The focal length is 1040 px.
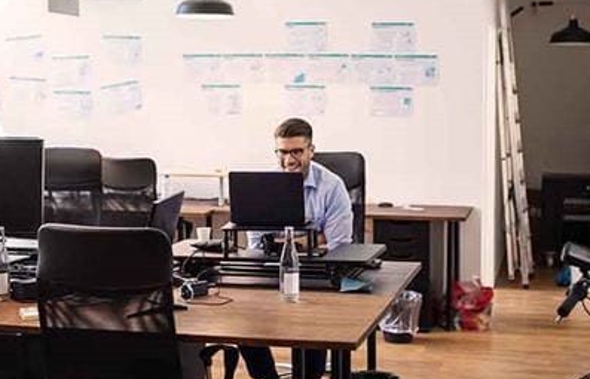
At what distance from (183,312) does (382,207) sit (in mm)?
3538

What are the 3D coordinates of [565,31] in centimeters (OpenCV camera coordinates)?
(236, -138, 898)

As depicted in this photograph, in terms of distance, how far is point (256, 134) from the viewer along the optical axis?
24.7ft

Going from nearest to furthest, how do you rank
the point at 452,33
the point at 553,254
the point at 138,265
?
the point at 138,265
the point at 452,33
the point at 553,254

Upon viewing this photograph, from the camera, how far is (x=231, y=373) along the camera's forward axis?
145 inches

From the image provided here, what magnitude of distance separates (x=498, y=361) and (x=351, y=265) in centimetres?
209

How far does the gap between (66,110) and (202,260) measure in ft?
12.2

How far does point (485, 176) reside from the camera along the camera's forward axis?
735 cm

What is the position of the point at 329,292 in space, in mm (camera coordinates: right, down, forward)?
(129, 384, 3925)

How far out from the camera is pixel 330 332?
10.7 ft

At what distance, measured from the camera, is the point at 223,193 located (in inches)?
292

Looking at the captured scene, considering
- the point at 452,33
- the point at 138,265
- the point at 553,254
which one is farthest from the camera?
the point at 553,254

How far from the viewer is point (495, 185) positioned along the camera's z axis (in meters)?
7.87

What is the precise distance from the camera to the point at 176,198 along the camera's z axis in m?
4.35

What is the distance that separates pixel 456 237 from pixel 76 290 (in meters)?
4.01

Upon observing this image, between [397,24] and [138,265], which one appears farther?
[397,24]

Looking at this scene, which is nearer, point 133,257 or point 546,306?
point 133,257

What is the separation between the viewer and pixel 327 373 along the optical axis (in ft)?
17.7

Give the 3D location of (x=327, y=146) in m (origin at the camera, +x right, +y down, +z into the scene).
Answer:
(0.24, -0.31, 7.48)

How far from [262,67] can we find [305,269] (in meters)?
3.61

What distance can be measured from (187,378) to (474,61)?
4.07 metres

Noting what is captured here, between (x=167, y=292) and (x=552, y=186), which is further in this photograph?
(x=552, y=186)

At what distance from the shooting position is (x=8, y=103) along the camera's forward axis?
26.1 ft
